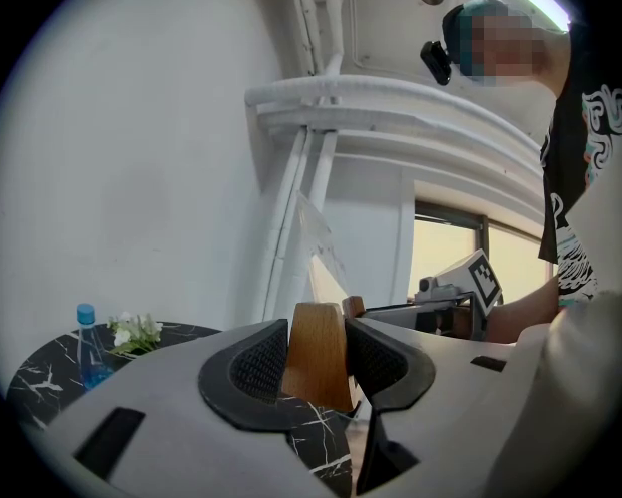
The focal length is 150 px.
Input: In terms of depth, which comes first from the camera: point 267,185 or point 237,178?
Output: point 237,178
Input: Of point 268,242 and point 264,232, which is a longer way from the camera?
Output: point 264,232
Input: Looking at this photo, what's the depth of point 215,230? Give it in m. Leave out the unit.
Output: 0.753
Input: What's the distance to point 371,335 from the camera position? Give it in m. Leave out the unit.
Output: 0.072
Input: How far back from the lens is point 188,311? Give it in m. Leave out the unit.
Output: 0.616
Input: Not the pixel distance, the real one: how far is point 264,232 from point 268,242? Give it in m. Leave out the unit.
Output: 0.284
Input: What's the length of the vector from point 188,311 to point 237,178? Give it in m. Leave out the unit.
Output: 0.799
